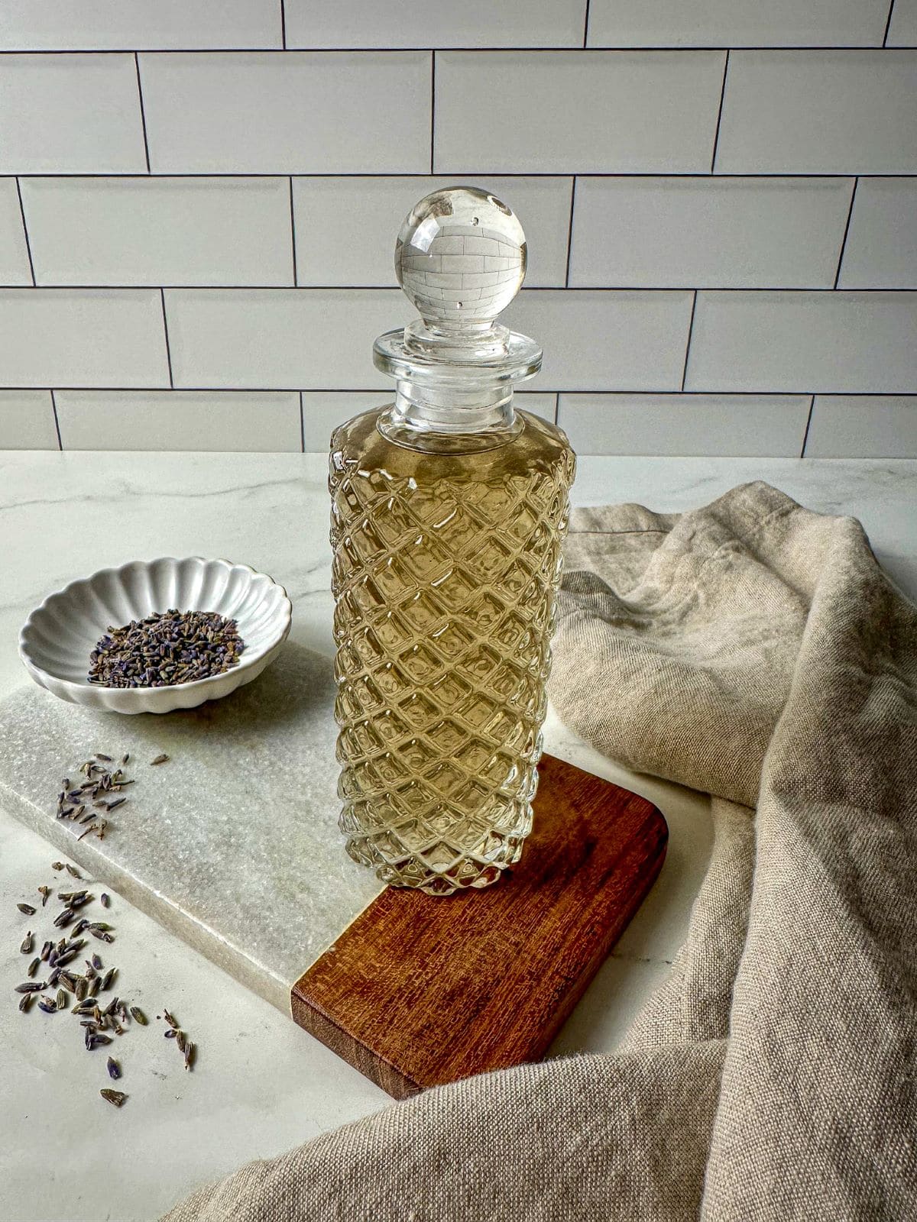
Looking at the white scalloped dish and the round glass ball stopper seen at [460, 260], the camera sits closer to the round glass ball stopper.
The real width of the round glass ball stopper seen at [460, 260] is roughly 4.4 centimetres.
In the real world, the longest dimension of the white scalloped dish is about 12.0 centimetres.
